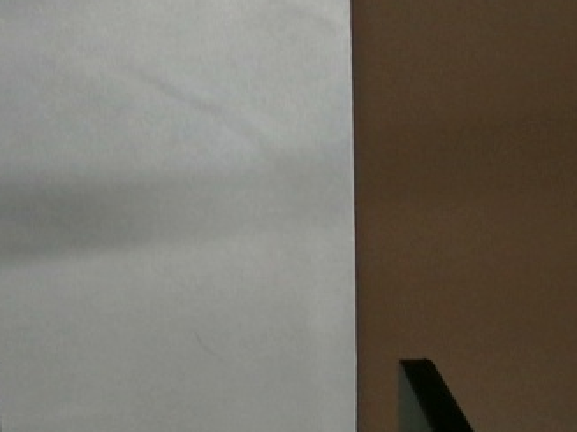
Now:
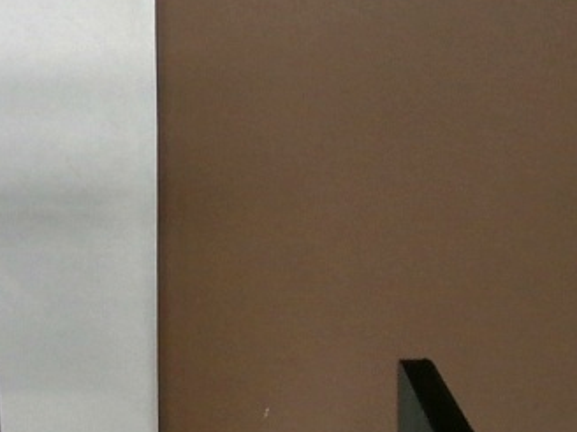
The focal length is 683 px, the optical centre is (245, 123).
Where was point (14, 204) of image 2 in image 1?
[110, 416]
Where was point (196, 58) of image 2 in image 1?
[421, 142]
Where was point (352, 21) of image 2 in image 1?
out of view
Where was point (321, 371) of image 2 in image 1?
out of view
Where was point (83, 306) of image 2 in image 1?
out of view
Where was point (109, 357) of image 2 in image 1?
out of view
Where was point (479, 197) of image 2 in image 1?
out of view
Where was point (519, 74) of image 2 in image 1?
out of view
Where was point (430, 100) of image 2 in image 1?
out of view
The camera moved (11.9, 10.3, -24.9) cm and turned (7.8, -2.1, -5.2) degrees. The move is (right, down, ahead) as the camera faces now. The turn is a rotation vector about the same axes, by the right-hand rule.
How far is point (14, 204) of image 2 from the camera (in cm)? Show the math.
In image 1: (110, 416)
Lens distortion: small
Without the rotation = (110, 416) rotated by (-7.8, 2.1, 5.2) degrees = (95, 517)
Shift in y = 517 - 204 = 313 px
Pixels from centre = 517 - 123 = 394 px
Depth = (focal length · move down - pixels from centre · move ahead) / shift = (683 · 10.3 - 394 · (-24.9)) / 313 = (7034.9 - (-9810.6)) / 313 = 16845.5 / 313 = 53.8 cm
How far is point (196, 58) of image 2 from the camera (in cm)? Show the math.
In image 1: (421, 142)
Lens distortion: small
Without the rotation = (421, 142) rotated by (-7.8, 2.1, 5.2) degrees = (444, 254)
Shift in x = 444 - 196 = 248 px
Pixels from centre = 444 - 245 = 199 px
Depth = (focal length · move right - pixels from centre · move ahead) / shift = (683 · 11.9 - 199 · (-24.9)) / 248 = (8127.7 - (-4955.1)) / 248 = 13082.8 / 248 = 52.8 cm
